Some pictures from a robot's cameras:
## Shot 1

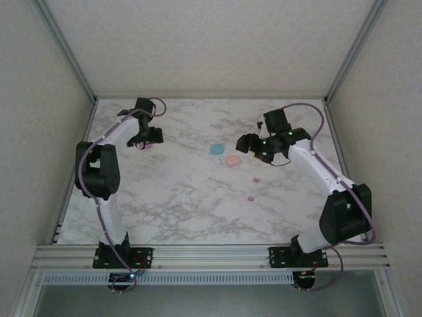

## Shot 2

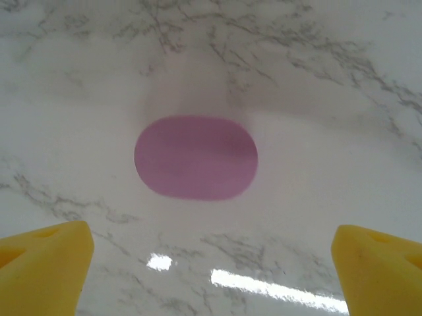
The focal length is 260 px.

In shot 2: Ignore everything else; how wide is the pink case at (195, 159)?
A grasp on the pink case at (195, 159) requires a jaw opening of about 0.039 m.

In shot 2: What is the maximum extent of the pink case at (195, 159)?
The estimate for the length of the pink case at (195, 159) is 0.058 m.

